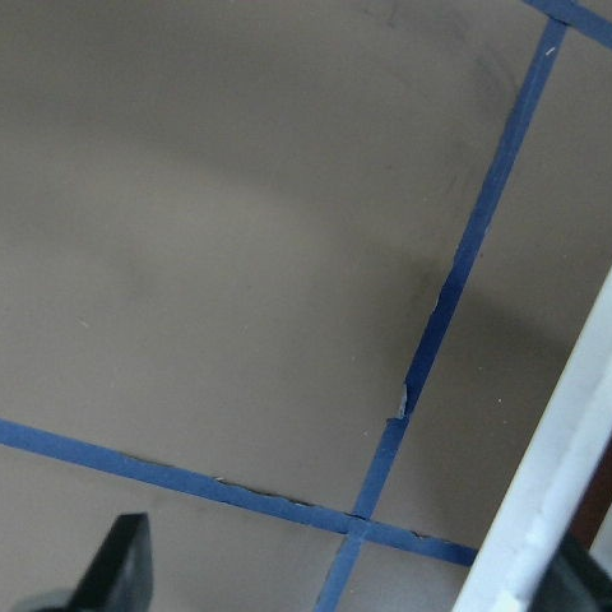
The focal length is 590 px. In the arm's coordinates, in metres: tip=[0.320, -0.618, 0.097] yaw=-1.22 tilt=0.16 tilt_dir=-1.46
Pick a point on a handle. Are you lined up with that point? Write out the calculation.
Handle: at (598, 408)
Where the gripper would land: (274, 412)
Error right in the image ≈ 0.047 m
Error up in the image ≈ 0.042 m
Image right, in the arm's axes = (cos(yaw), sin(yaw)) = (cos(-1.22), sin(-1.22)) = (0.344, -0.939)
Image up, in the arm's axes = (-sin(yaw), cos(yaw)) = (0.939, 0.344)
Move = error right × image right + error up × image up = 0.047 × (0.344, -0.939) + 0.042 × (0.939, 0.344) = (0.056, -0.030) m
New position = tip + move = (0.320, -0.618) + (0.056, -0.030) = (0.376, -0.648) m
Length of the move = √(0.056² + (-0.030)²) = 0.064 m
Lined up (within 0.02 m)? 0.064 ≥ 0.02, so no
